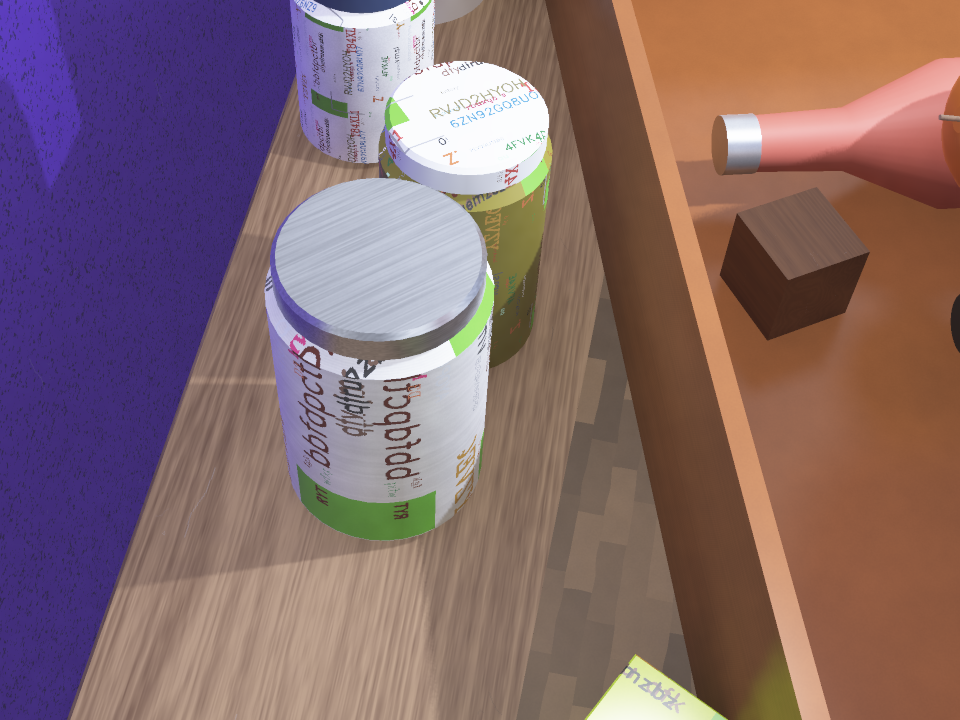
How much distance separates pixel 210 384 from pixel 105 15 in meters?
0.512

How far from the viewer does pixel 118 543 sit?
4.097ft

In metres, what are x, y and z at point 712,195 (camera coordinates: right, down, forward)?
(0.122, -0.087, 0.707)

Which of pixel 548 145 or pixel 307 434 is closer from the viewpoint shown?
pixel 307 434

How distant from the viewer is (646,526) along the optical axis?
588mm

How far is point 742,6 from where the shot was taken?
803 mm

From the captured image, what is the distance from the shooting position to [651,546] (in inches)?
22.93

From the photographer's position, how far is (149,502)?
58.6cm

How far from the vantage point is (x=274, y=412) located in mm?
617

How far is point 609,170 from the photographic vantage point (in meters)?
0.647

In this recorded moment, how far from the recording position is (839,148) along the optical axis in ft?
2.188

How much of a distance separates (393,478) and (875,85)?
0.403 meters

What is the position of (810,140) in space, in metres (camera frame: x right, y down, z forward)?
(0.163, -0.109, 0.665)

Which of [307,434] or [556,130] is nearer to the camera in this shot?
[307,434]

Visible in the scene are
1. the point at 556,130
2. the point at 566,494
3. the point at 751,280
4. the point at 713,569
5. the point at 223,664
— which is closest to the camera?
the point at 713,569

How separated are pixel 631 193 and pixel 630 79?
50 mm

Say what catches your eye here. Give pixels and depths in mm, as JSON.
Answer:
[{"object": "block", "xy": [793, 262], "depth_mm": 621}]

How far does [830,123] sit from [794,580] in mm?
235
